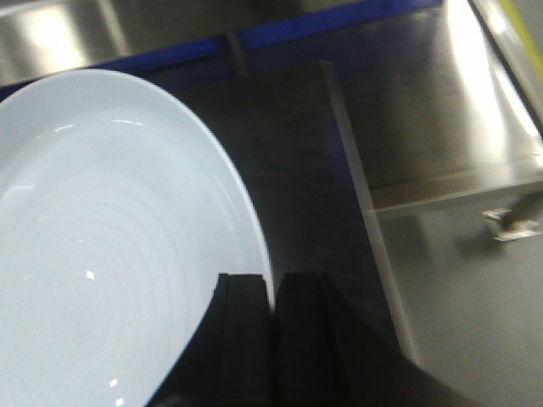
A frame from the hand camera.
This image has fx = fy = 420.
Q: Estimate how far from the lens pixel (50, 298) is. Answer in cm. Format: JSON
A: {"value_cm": 16.9}
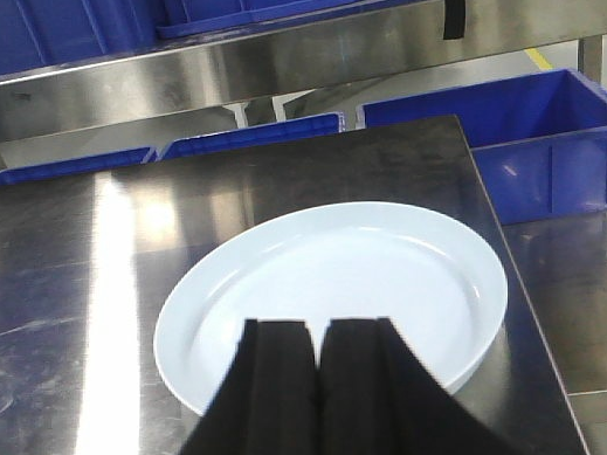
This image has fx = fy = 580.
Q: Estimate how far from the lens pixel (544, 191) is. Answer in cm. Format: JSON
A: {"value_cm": 111.5}
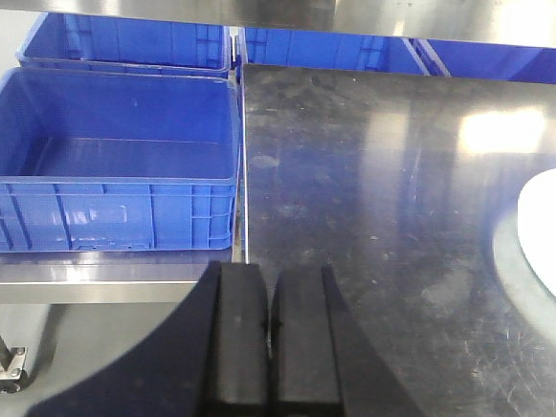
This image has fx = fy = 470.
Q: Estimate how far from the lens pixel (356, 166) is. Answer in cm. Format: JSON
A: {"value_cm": 41.2}
